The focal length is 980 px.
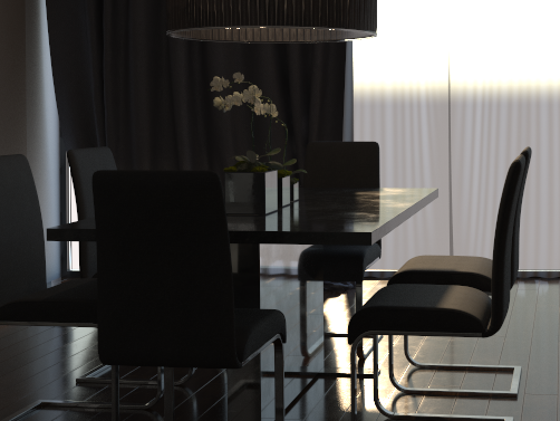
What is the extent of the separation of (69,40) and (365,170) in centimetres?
271

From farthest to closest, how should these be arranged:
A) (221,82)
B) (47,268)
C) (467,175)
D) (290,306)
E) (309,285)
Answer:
(47,268), (467,175), (309,285), (290,306), (221,82)

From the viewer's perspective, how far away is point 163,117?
652cm

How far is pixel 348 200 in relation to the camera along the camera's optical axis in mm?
3974

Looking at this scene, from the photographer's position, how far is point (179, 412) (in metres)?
3.85

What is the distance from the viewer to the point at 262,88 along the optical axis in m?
6.35

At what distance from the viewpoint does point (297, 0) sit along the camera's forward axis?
11.1 ft

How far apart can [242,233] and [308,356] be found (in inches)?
46.1

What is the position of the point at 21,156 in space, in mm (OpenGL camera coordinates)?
(-964, 210, -3904)

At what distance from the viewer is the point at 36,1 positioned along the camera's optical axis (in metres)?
6.49

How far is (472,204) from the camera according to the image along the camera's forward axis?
6.35 m

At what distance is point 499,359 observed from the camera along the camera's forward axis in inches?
173

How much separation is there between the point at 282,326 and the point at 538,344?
184 cm

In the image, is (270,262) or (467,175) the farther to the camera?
(467,175)

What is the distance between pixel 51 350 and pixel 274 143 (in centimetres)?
210

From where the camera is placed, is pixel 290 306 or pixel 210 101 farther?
pixel 210 101

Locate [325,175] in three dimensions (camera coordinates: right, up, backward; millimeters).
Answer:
(224, 171, -4902)

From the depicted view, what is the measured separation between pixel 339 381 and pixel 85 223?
1.37 meters

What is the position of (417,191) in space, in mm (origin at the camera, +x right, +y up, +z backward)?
(607, 81, -4328)

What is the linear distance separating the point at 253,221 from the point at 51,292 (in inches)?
32.9

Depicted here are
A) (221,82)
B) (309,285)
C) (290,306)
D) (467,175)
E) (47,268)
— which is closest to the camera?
(221,82)

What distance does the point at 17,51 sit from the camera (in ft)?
20.6

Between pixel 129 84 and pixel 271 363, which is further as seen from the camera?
pixel 129 84
